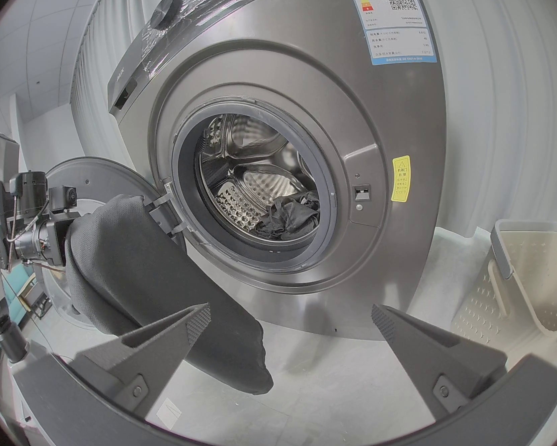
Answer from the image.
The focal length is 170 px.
**How far does the camera sit from pixel (443, 224)? Use mm. Roughly is fine.**
595 millimeters

**Say the depth of pixel (274, 118). Use mm. Roughly is fine.**
186 millimeters

**I'm wondering how far pixel (380, 279) is from pixel (243, 80). Use mm. Roughly is fine.**
357 millimeters

**Which object lies further away from the lens, pixel (321, 74) or pixel (366, 322)?**
Pixel (366, 322)

**Find the depth of pixel (380, 279). Use mm. Roughly is fine.**
260 millimeters

**How distant is pixel (274, 118) from pixel (443, 224)? Use mm. Roughly is fine.**
868 millimeters

